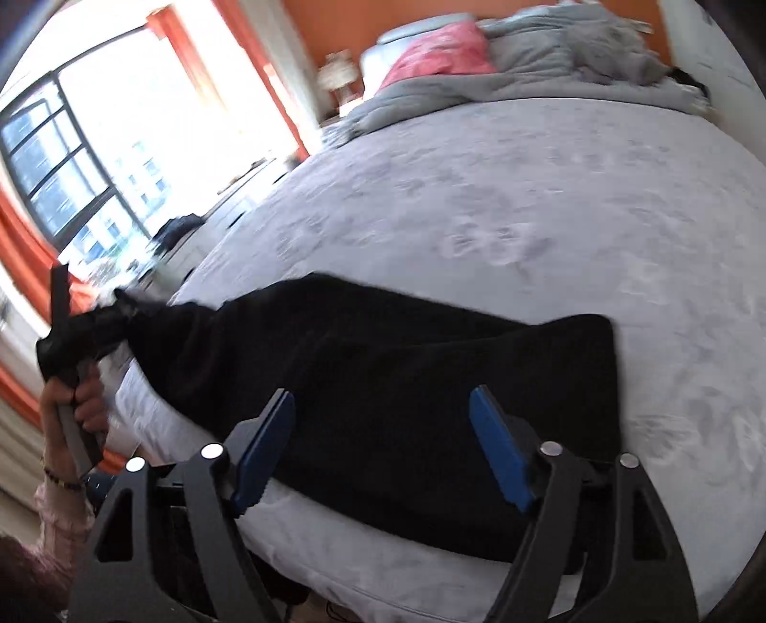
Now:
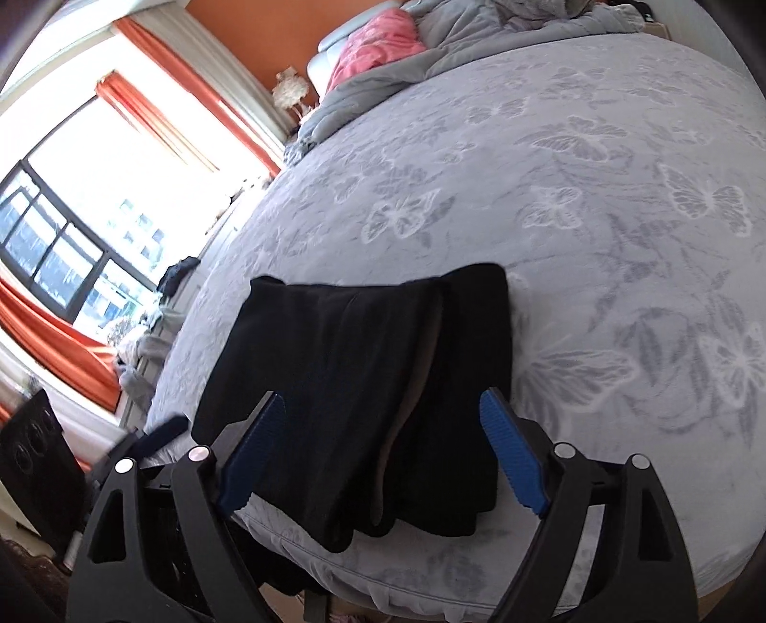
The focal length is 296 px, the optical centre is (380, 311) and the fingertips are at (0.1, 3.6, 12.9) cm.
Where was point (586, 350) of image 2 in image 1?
[665, 414]
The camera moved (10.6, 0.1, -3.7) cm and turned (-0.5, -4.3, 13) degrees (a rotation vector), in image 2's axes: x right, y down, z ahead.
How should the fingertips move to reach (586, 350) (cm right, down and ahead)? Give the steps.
Match in image 1: (665, 414)
Lens distortion: too large to triangulate
Estimated depth ≈ 15.0 cm
Right of the camera ≈ 12.8 cm
Down from the camera ≈ 2.4 cm
From the fingertips = (right, down, depth) - fingertips = (12.8, 2.4, 15.0) - (0.1, 3.6, 12.9) = (12.7, -1.2, 2.1) cm
Would closing now pinch that exact spot? no
